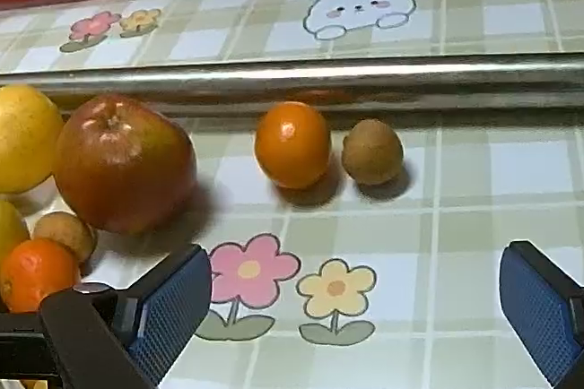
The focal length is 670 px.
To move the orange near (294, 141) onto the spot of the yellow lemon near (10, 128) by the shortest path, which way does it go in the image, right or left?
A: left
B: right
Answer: A
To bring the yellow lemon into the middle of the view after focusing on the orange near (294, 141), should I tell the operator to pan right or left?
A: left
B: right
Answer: A
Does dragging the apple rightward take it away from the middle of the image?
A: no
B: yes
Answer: A
